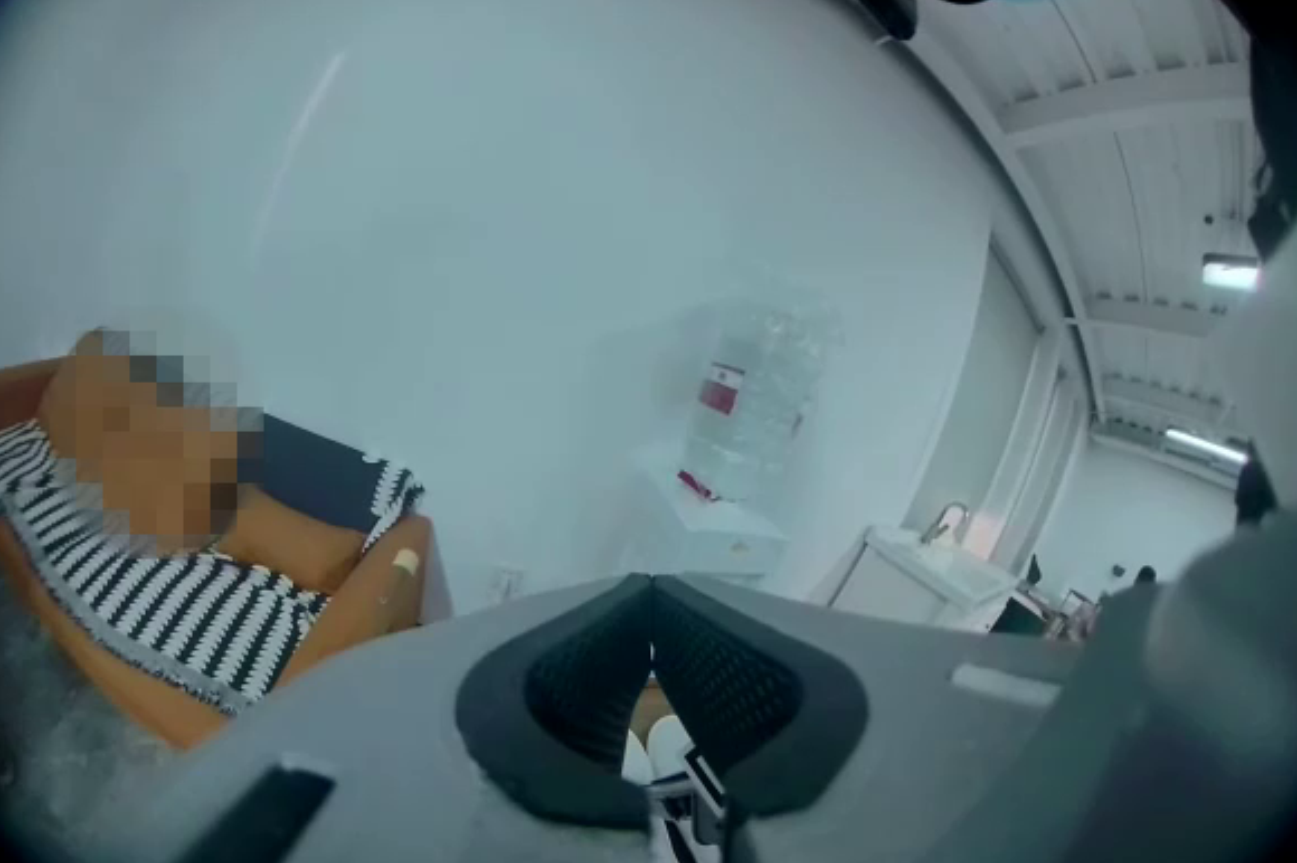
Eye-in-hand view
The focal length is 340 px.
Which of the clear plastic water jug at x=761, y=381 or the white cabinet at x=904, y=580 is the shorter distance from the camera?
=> the clear plastic water jug
